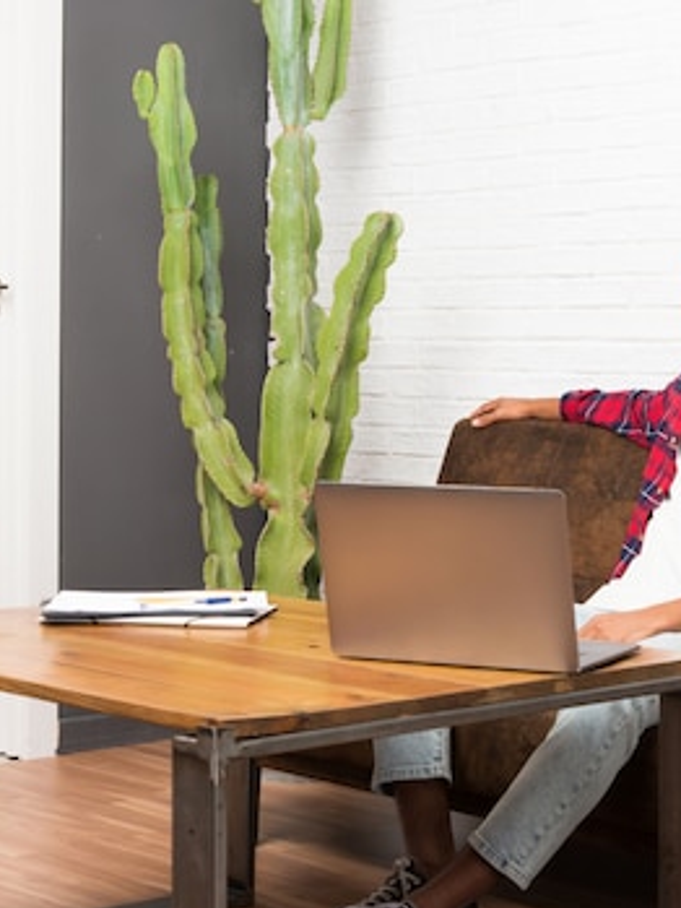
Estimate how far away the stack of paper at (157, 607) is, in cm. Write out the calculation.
Edges: (40, 608), (275, 608)
Real size ≈ 31.7 cm
Size in the image = 275 - 40 = 235 px
Focal length ≈ 2110 px
Distance = focal length × real size / size in the image = 2110 × 31.7 / 235 = 284.6 cm
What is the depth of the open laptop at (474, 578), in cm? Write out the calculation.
Edges: (330, 643), (634, 649)
Real size ≈ 35.1 cm
Size in the image = √((634 - 330)² + (649 - 643)²) = 304 px
Distance = focal length × real size / size in the image = 2110 × 35.1 / 304 = 243.6 cm
